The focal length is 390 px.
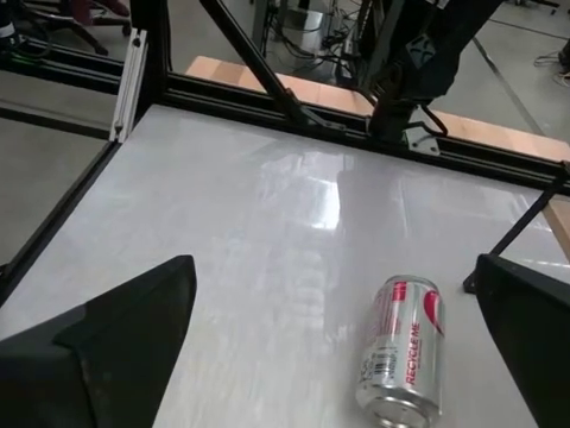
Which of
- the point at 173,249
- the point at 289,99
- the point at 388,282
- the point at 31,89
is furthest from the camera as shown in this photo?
the point at 31,89

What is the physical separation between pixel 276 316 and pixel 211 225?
5.20 inches

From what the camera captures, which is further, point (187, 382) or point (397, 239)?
point (397, 239)

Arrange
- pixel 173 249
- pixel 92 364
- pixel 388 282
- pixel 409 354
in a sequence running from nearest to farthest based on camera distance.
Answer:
pixel 92 364 < pixel 409 354 < pixel 388 282 < pixel 173 249

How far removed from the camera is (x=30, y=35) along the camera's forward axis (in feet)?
2.005

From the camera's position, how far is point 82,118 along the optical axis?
1791 mm

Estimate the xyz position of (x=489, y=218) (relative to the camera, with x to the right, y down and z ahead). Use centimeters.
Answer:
(29.1, 0.6, 53.2)

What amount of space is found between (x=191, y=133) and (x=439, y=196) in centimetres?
36.8

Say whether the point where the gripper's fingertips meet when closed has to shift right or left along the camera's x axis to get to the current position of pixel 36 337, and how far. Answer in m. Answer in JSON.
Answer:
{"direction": "left", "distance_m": 0.055}

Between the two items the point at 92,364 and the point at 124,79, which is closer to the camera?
the point at 92,364

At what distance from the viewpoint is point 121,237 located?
0.406 meters

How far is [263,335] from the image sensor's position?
355 millimetres

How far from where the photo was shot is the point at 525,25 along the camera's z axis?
4.047 meters

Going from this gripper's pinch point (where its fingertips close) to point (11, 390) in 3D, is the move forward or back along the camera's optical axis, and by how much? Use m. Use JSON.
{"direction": "back", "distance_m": 0.061}

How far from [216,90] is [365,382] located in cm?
47.3

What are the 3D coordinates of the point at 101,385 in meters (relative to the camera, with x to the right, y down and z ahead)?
(-0.031, 0.029, 0.066)

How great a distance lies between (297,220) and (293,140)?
0.166 m

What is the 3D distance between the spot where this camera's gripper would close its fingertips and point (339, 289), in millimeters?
306

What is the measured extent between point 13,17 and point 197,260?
50.6 cm

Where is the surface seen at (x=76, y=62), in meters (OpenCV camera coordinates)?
(-0.316, -0.230, 0.591)

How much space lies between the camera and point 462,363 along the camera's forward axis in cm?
36.6

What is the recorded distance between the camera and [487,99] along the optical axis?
2700mm

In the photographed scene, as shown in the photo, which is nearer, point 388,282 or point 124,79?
point 388,282

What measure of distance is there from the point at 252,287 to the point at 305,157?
0.779ft

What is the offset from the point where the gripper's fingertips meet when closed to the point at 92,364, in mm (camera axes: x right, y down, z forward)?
(-46, 6, -46)

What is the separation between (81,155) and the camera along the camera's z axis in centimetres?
163.0

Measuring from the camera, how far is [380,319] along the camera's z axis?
1.080 feet
